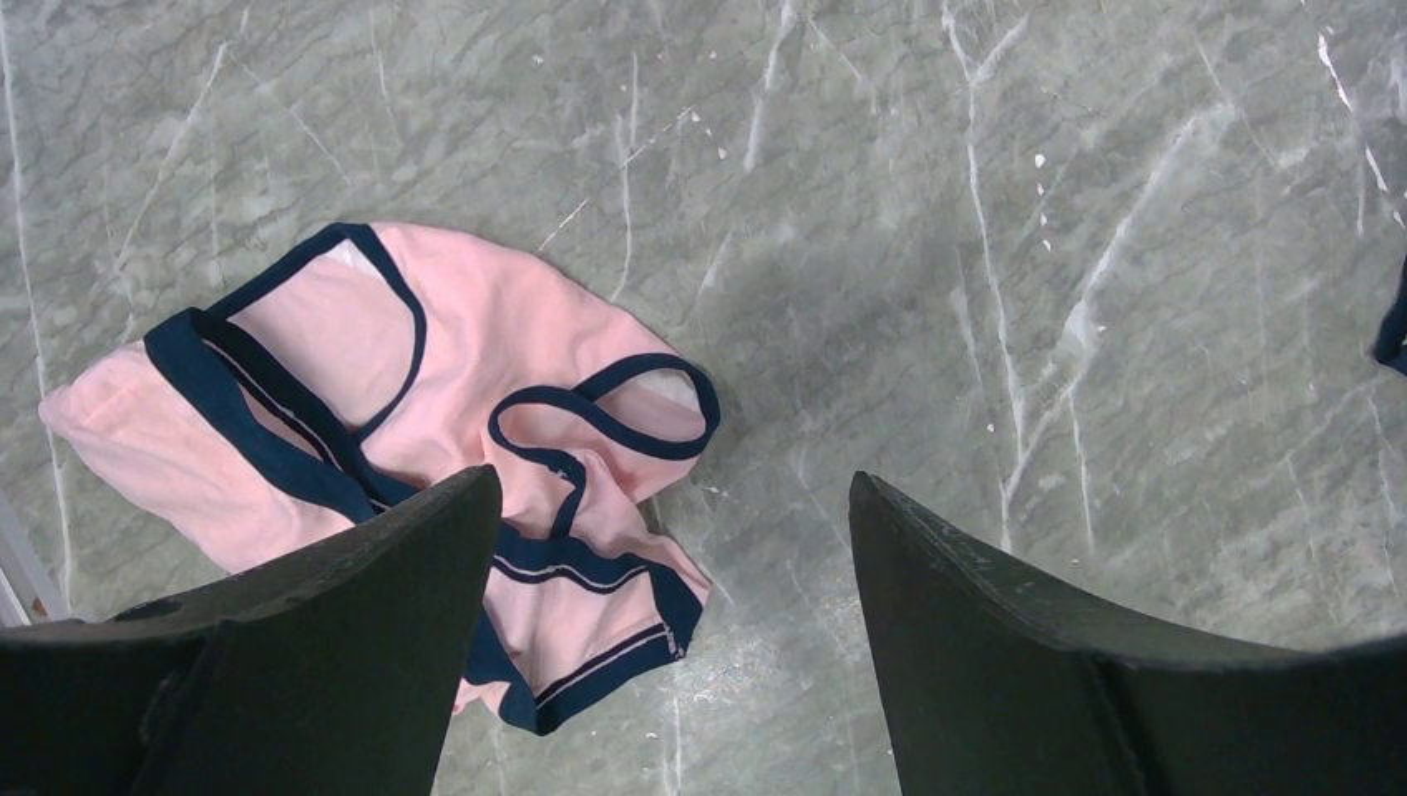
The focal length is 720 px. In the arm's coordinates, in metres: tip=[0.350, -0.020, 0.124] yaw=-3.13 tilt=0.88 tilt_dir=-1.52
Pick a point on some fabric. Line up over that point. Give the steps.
Fabric: at (407, 360)
Where the gripper would land: (698, 452)
Gap right in the picture ≈ -0.106 m
Gap up in the picture ≈ 0.030 m
Picture right, in the arm's axes = (cos(yaw), sin(yaw)) = (cos(-3.13), sin(-3.13)) = (-1.000, -0.012)
Picture up, in the arm's axes = (-sin(yaw), cos(yaw)) = (0.012, -1.000)
Move = gap right × picture right + gap up × picture up = -0.106 × (-1.000, -0.012) + 0.030 × (0.012, -1.000) = (0.106, -0.029) m
New position = tip + move = (0.350, -0.020) + (0.106, -0.029) = (0.456, -0.049) m
Length of the move = √(0.106² + (-0.029)²) = 0.110 m
Lined up before moving (within 0.02 m)? 0.110 ≥ 0.02, so no
